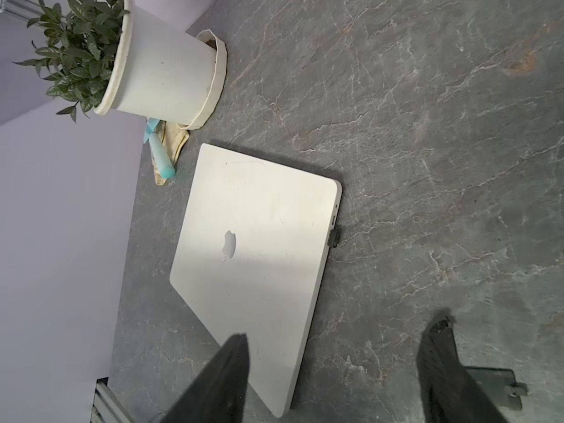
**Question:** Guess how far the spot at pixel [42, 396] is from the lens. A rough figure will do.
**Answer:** Approximately 28 inches.

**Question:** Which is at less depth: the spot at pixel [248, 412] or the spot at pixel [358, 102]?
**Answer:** The spot at pixel [358, 102].

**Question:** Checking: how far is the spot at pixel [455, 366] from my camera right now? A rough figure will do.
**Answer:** Approximately 3 inches.

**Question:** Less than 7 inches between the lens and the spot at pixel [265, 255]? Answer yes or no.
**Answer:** No.

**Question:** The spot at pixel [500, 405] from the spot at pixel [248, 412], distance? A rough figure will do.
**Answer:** Approximately 10 inches.

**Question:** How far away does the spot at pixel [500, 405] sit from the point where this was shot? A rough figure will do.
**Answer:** Approximately 7 inches.

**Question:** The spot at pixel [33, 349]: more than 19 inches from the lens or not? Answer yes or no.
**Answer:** Yes.

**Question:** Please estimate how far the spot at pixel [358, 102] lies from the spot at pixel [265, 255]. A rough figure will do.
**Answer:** Approximately 7 inches.

